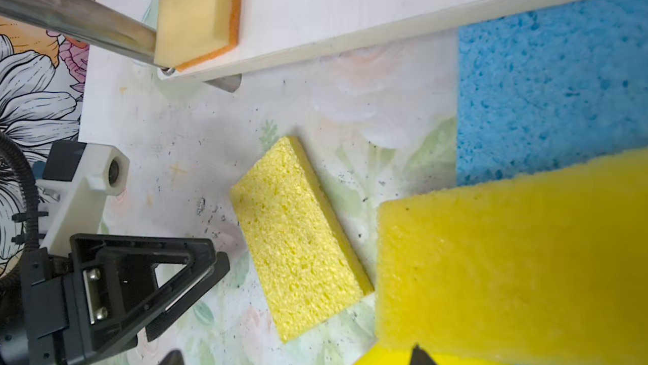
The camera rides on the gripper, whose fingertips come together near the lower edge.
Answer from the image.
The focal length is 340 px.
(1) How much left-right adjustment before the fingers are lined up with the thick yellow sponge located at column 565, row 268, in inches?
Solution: That's 3.7 inches to the right.
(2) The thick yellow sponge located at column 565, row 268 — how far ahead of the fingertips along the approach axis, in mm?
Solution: 31 millimetres or so.
